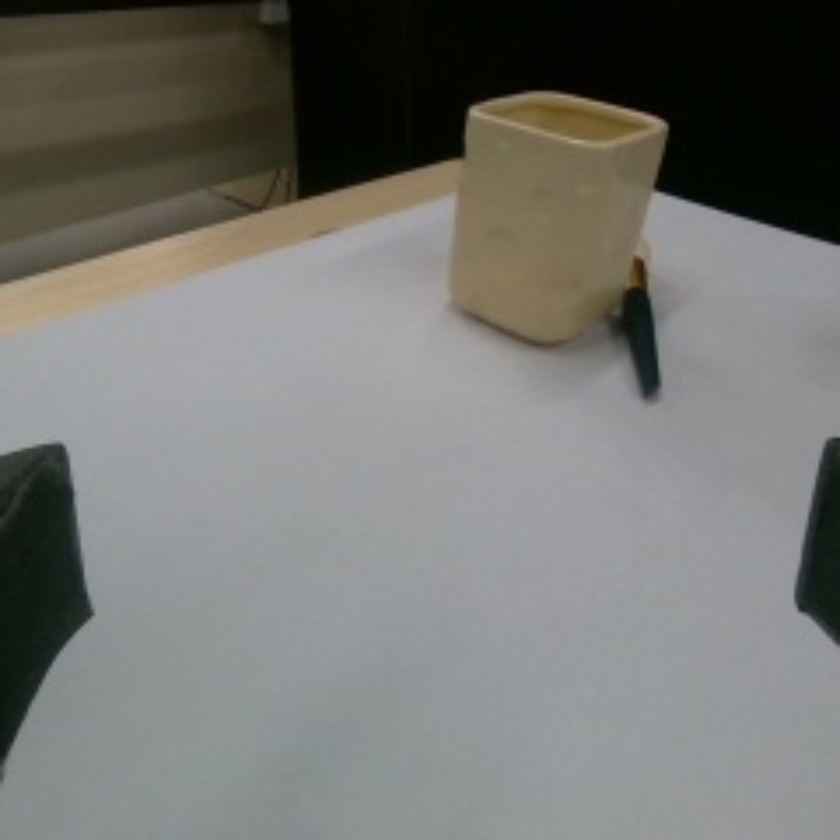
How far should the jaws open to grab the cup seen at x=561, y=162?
9.6 centimeters

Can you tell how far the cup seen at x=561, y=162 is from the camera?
34.7 centimeters

